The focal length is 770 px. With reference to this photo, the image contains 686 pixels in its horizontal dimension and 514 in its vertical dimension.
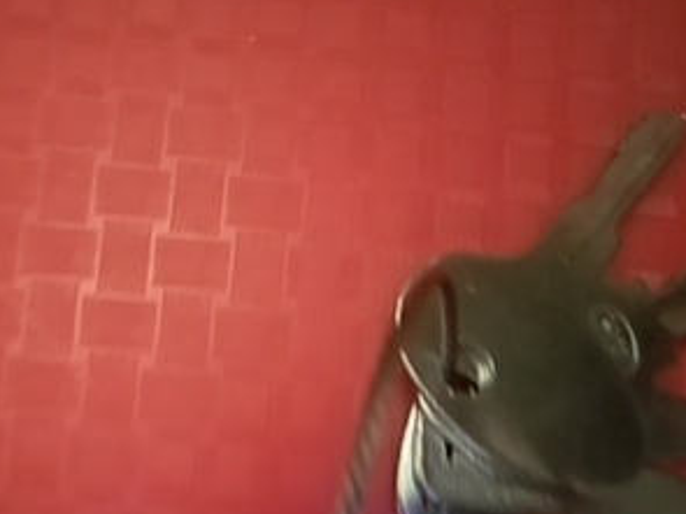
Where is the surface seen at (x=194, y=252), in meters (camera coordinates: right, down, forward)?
(-0.018, -0.001, 0.097)

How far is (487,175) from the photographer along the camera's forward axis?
104 mm

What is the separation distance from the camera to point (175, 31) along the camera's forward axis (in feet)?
0.34

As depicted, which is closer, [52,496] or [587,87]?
[52,496]

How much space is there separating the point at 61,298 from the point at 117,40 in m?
0.04

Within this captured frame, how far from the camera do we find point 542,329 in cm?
9.3

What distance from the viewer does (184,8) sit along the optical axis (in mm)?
104

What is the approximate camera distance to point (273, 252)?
0.321ft

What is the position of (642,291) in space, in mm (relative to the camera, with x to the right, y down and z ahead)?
(37, 4, 101)

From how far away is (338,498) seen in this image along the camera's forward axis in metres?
0.09

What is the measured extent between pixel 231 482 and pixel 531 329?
0.131 feet

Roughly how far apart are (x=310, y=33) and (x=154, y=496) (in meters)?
0.06

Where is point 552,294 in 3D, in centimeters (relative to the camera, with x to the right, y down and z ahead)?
(2.5, 0.4, 9.5)

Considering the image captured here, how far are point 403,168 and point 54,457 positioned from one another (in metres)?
0.06

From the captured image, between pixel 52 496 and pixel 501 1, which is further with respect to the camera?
pixel 501 1

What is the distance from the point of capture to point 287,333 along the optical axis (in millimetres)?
96

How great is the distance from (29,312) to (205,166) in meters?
0.03

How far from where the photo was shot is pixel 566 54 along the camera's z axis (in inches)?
4.29

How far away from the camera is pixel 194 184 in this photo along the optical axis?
0.323 ft

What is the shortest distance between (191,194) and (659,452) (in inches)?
2.58
